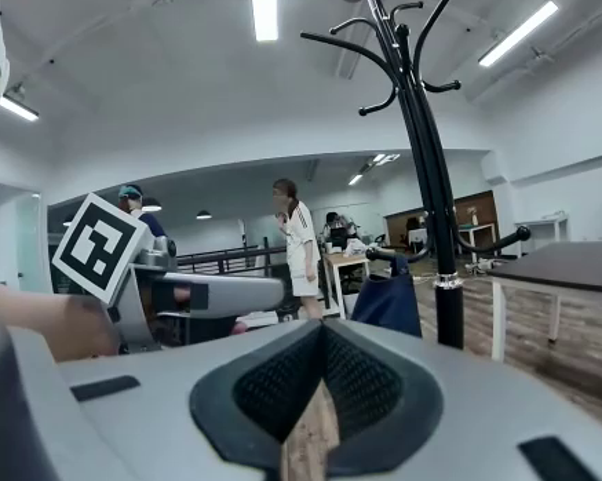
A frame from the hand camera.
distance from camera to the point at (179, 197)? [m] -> The point at (179, 197) sits 4.17 m from the camera.
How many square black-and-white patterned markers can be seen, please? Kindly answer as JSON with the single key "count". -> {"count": 1}
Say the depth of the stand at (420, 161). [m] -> The image puts the stand at (420, 161) at a depth of 0.31 m.
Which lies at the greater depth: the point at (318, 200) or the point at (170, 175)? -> Of the point at (318, 200) and the point at (170, 175), the camera is farther from the point at (318, 200).
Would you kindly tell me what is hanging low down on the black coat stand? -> A dark blue fabric item
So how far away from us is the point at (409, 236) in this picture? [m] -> The z-distance from the camera to the point at (409, 236) is 4.92 m.
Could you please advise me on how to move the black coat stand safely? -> Hold it firmly by its central pole and keep it upright, so that it doesn't tip over.
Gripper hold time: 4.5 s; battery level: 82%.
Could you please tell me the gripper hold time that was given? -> The gripper hold time is 4.5 s.
